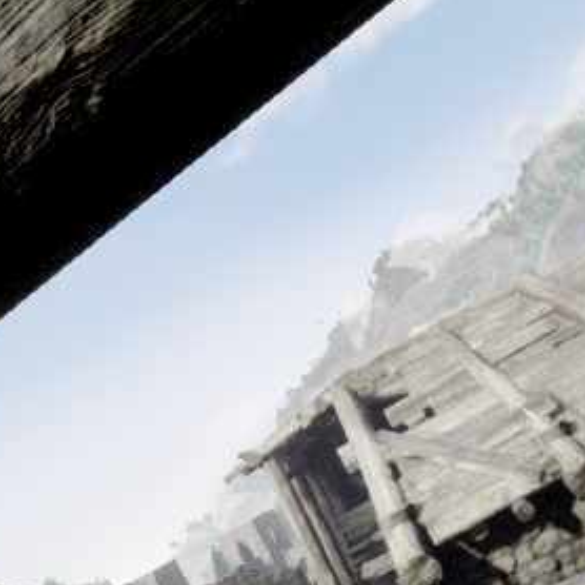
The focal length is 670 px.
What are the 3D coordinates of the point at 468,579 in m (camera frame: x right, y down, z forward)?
(2.46, 4.04, 8.65)

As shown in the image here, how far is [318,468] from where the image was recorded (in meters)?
18.5

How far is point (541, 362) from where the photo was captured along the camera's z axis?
11.1m

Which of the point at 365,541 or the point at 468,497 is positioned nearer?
the point at 468,497

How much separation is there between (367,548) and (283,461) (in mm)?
5344

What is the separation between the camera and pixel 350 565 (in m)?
16.7

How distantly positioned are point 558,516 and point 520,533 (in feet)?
1.92

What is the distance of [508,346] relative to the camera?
12144 mm

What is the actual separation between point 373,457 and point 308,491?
5.88 metres

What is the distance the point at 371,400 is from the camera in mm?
18597

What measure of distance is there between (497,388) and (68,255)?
10436 mm

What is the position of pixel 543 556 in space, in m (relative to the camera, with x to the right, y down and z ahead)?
(3.52, 3.70, 8.56)

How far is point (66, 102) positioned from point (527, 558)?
9197 millimetres

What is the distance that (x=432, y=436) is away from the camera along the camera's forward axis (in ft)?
35.4

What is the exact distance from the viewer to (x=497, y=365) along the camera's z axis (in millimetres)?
11863

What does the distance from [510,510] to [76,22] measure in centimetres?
908

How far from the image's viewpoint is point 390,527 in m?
8.89

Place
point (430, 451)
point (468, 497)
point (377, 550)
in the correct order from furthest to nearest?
point (377, 550) > point (430, 451) > point (468, 497)

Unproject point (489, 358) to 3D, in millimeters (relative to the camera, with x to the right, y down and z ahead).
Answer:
(3663, 1277, 12110)

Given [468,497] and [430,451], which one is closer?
[468,497]

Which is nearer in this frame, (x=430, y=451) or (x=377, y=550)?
(x=430, y=451)

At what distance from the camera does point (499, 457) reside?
919 centimetres

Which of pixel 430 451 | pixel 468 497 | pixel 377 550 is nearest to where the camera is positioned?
pixel 468 497
